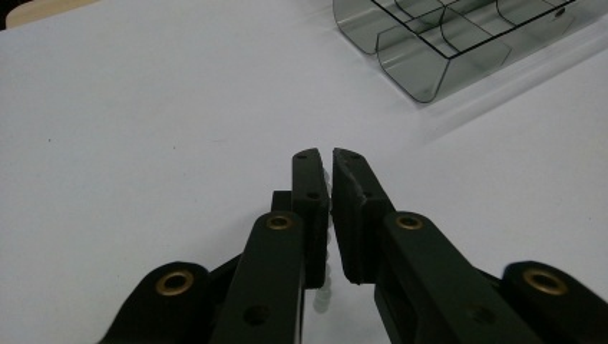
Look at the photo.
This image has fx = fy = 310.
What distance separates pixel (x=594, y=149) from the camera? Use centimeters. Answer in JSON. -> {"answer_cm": 18.8}
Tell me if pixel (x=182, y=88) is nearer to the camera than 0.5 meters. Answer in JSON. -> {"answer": true}
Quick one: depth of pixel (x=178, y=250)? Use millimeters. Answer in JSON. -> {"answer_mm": 173}
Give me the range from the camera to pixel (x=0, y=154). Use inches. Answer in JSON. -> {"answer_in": 8.5}
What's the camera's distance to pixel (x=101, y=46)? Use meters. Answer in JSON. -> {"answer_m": 0.273}
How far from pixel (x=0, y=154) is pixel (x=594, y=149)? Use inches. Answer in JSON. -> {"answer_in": 15.3}
